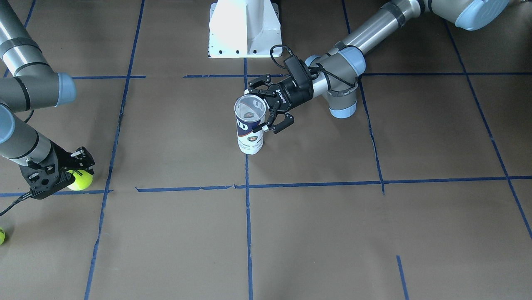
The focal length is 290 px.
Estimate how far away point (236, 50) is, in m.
1.020
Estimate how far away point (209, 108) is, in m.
0.937
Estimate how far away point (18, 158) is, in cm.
57.1
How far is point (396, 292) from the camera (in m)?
0.730
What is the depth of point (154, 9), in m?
1.106
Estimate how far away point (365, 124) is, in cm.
93.8
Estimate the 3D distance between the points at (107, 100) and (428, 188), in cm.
103.7
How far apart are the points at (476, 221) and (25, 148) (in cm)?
112.3
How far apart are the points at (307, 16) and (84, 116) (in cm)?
87.3
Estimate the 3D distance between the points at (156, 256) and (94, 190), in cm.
26.6
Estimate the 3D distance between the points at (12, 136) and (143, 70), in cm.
51.7
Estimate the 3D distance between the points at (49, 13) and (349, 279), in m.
1.368
